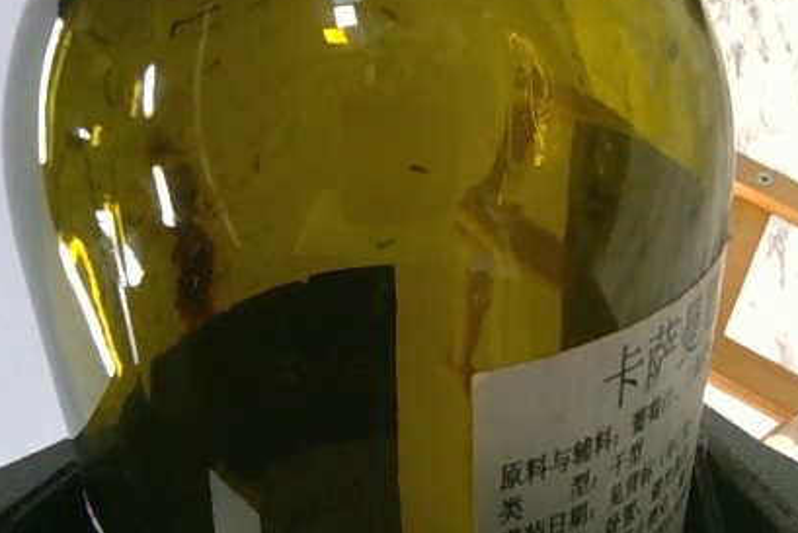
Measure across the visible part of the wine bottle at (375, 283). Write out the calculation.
Actual span ~ 6.4 cm
Edges: (30, 283), (717, 283)
Span in pixels = 717 - 30 = 687 px
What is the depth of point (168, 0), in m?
0.06
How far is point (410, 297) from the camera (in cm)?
6.5
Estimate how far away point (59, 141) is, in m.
0.07
